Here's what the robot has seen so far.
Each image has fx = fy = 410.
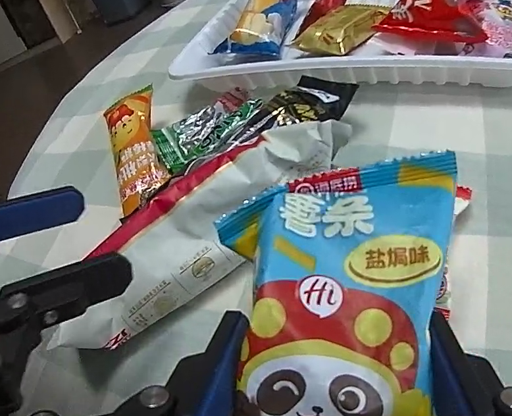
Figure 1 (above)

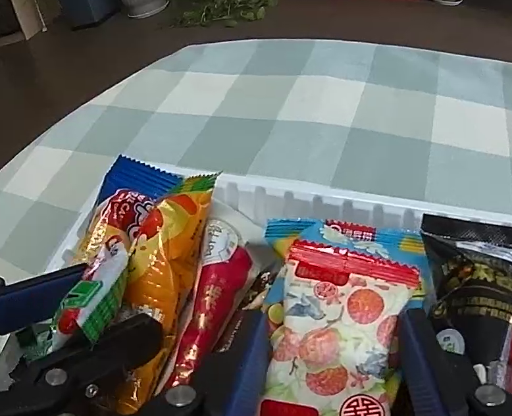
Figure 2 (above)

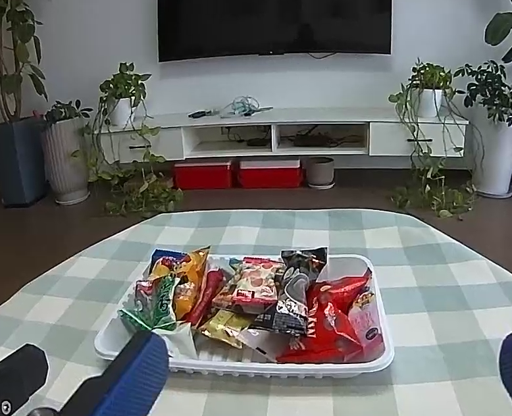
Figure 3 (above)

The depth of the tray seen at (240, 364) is 12.1 inches.
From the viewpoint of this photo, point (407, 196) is 75.0 inches away.
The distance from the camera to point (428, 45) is 77.8 inches.
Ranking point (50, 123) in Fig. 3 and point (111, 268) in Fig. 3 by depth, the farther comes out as point (50, 123) in Fig. 3.
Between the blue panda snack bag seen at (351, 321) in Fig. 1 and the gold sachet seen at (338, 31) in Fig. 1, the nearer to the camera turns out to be the blue panda snack bag.
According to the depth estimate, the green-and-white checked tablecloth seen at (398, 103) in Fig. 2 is 10.3 inches from the camera.
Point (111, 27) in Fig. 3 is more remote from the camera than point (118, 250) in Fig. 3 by 61.7 inches.
